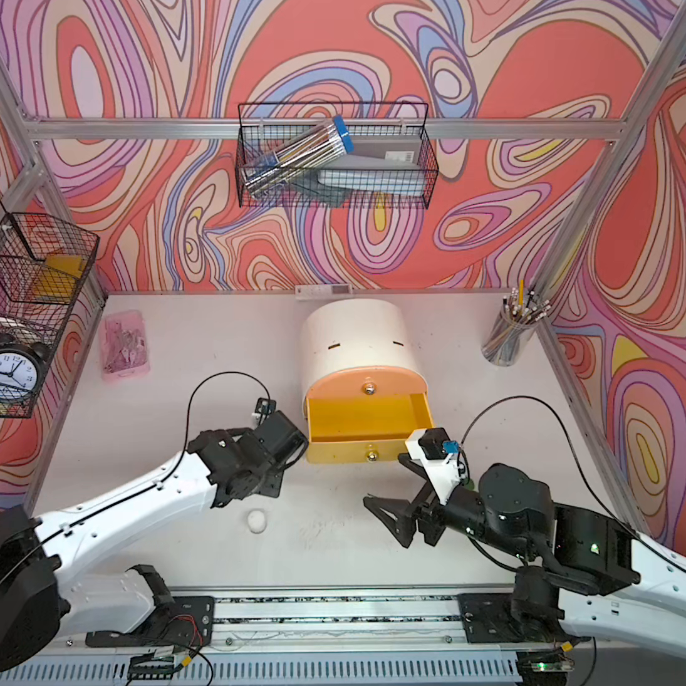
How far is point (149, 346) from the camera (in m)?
1.114
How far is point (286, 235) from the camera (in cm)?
113.5
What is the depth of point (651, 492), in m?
0.884
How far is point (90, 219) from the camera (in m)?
1.087
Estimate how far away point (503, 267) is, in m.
1.216
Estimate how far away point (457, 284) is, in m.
1.260
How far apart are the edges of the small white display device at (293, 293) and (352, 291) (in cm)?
15.6
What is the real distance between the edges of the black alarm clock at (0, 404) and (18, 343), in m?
0.091
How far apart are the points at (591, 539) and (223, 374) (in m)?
0.514
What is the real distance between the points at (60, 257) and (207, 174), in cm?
35.2
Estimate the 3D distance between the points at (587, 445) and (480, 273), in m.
0.497
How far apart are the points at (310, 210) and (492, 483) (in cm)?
76.1
